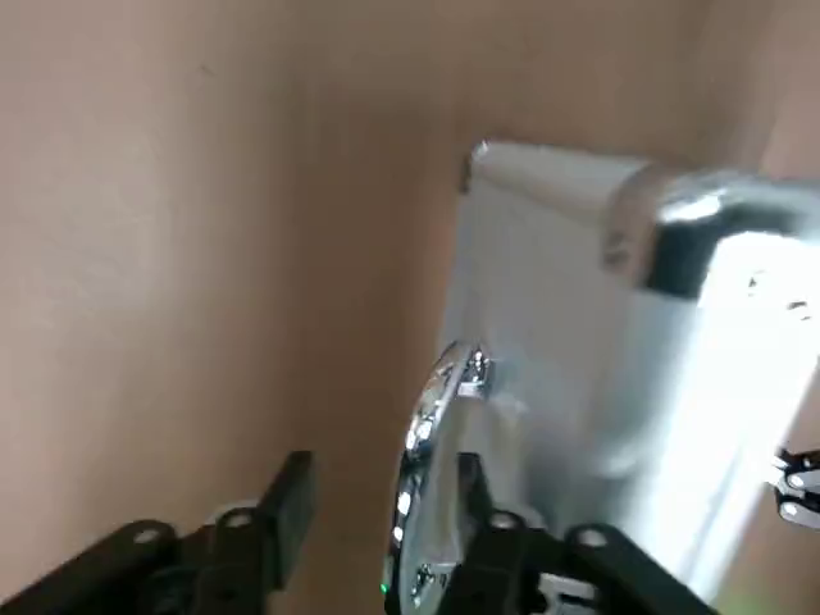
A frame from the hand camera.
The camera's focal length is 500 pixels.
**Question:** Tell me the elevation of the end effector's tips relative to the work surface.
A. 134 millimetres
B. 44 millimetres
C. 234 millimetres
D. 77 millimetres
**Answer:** C.

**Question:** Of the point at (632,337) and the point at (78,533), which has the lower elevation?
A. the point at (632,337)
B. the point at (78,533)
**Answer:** B.

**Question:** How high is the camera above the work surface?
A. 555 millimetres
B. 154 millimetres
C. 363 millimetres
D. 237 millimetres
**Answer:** C.

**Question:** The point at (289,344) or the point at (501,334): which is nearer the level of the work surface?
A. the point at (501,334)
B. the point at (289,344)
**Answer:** B.

